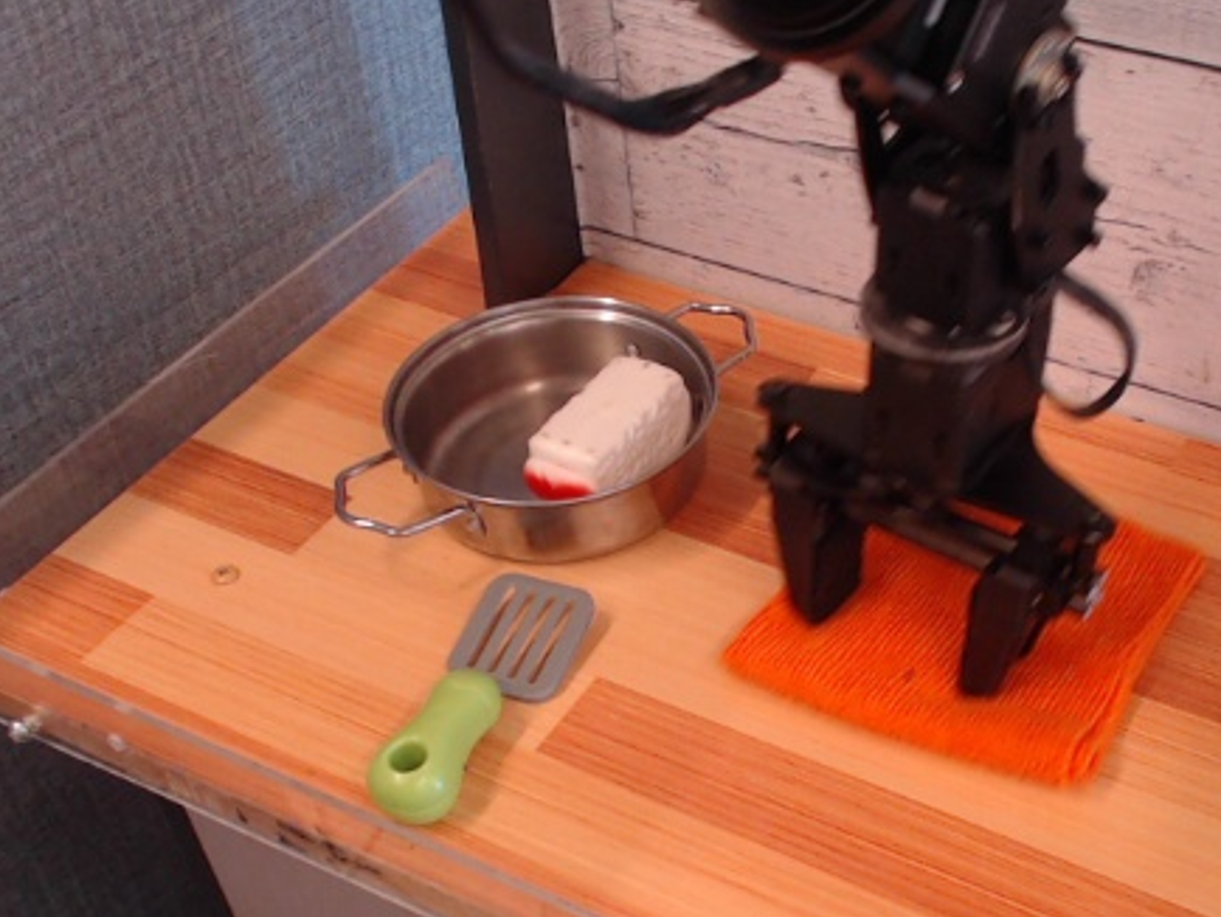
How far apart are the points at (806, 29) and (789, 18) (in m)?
0.004
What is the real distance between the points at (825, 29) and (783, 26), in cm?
0.7
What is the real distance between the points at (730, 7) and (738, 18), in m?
0.002
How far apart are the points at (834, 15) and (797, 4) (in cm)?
0.6
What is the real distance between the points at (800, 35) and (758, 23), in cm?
0.7
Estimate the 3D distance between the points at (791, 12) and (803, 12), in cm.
0.2
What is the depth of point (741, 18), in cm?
28.6
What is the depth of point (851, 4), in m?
0.280
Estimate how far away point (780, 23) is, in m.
0.282
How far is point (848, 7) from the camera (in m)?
0.281
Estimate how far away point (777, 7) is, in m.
0.282
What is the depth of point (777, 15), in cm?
28.2
